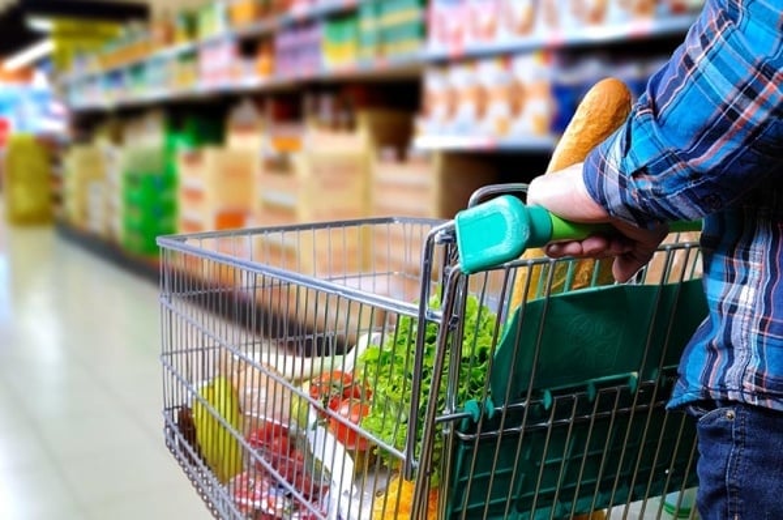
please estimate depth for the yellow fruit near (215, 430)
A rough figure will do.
Approximately 2.2 m.
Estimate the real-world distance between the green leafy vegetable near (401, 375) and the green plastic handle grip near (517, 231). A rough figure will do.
Just about 0.4 m.
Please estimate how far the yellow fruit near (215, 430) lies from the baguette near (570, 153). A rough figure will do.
That's roughly 0.8 m.
